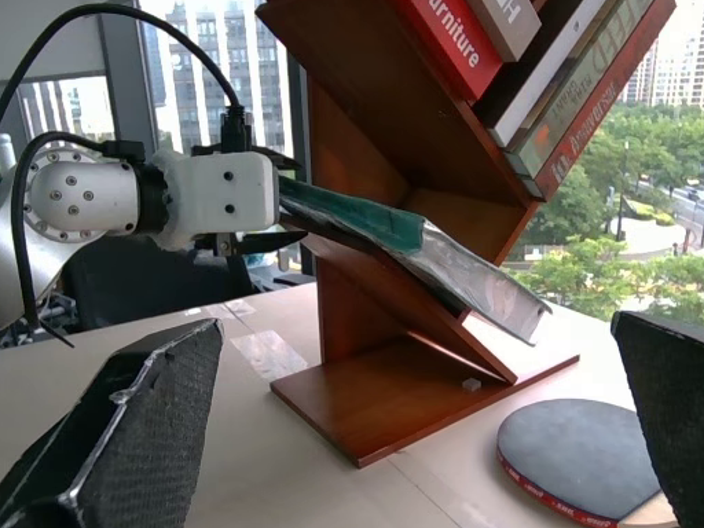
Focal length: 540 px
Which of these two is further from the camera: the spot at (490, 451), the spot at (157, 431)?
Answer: The spot at (490, 451) is further away.
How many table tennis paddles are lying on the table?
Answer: Just one
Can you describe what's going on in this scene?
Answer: A white robotic arm is gripping a thin item with a green end at a slanted wooden bookshelf that stands on a pale table. A few books sit on the upper part of the shelf, and a dark round paddle lies on the table nearby. Behind it all, large windows look out on trees and tall buildings.
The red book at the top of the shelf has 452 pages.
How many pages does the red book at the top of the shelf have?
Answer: The red book has 452 pages.
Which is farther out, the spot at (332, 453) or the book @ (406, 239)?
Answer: It would be the spot at (332, 453).
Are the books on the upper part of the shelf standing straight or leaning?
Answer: Leaning at a slant
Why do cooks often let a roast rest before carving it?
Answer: Resting lets the juices settle back through the meat, so less of them run out when it's cut.
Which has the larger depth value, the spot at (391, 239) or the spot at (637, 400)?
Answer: The spot at (391, 239) is further away.
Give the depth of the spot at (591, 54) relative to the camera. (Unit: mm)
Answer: It's about 415 mm away.
